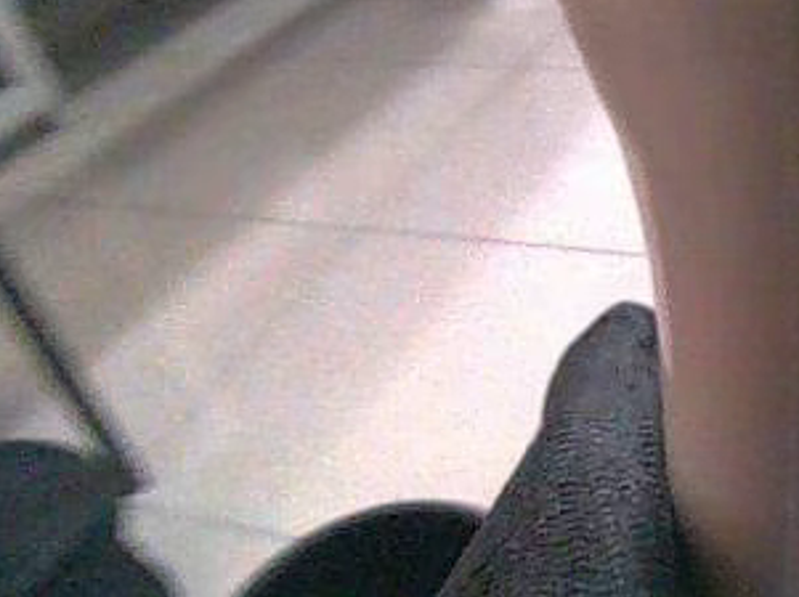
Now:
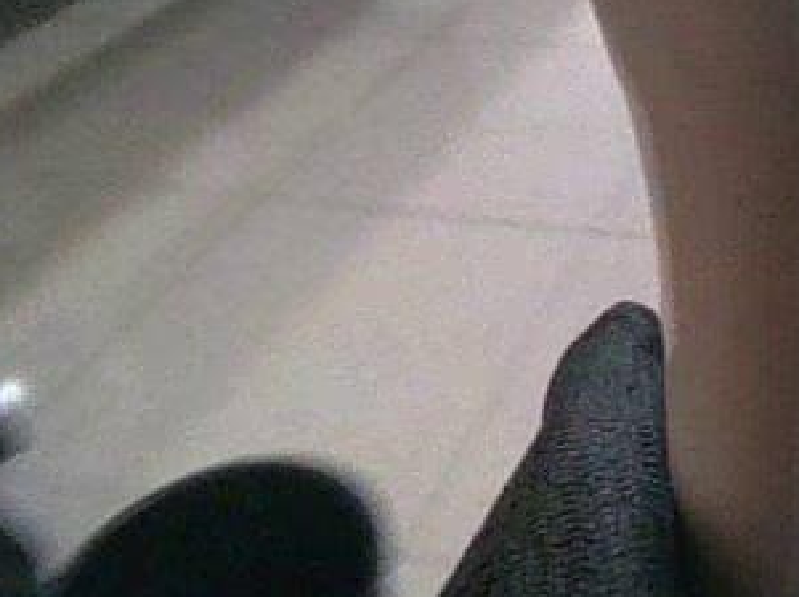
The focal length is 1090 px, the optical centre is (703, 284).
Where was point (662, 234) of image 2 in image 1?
moved
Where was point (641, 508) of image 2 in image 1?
on the gripper
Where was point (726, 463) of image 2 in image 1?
on the gripper
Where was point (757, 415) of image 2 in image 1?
on the gripper
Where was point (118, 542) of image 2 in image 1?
[269, 587]
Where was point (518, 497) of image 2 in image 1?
on the gripper
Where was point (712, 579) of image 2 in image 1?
on the gripper
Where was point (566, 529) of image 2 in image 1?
on the gripper
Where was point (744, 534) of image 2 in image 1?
on the gripper
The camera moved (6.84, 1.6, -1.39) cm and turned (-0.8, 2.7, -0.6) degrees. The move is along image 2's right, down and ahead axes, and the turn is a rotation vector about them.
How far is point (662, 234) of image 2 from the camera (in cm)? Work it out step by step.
Match in image 1: it moved, so can't triangulate
Depth by eye ≈ 5.9 cm
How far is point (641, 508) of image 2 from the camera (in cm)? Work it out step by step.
Match in image 1: it moves with the camera, so can't triangulate
Depth by eye ≈ 6.3 cm
